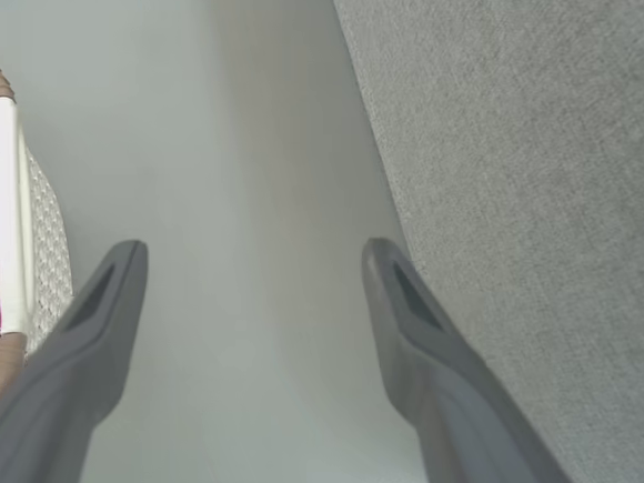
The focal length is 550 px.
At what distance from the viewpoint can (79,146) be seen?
1.331ft

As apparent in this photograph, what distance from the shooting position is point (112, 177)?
1.313 feet

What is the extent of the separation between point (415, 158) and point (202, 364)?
20.6cm

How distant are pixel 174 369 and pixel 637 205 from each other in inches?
11.76

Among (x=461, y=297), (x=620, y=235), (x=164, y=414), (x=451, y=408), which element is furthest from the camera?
(x=164, y=414)

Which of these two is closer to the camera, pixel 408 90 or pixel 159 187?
pixel 408 90

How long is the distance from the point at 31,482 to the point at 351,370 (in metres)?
0.318

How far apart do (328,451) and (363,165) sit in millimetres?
204

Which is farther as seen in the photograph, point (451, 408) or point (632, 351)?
point (632, 351)

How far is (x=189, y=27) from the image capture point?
1.472 ft

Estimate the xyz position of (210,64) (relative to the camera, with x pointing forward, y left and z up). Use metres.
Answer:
(0.437, 0.091, 0.144)

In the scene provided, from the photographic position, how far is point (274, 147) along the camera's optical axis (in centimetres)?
41.6

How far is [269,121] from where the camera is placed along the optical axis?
0.422 m

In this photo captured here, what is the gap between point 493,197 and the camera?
0.186 meters

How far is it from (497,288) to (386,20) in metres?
0.133

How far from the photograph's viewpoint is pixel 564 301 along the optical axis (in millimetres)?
161

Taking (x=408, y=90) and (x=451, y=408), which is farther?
(x=408, y=90)

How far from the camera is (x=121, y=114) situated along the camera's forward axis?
1.369 feet

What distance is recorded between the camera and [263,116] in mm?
424

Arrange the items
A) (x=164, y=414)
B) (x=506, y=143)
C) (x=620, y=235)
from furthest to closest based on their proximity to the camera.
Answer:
(x=164, y=414) → (x=506, y=143) → (x=620, y=235)

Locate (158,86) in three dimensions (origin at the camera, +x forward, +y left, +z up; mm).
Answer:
(428, 132, 126)

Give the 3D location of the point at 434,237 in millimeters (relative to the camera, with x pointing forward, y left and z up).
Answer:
(238, -48, 2)
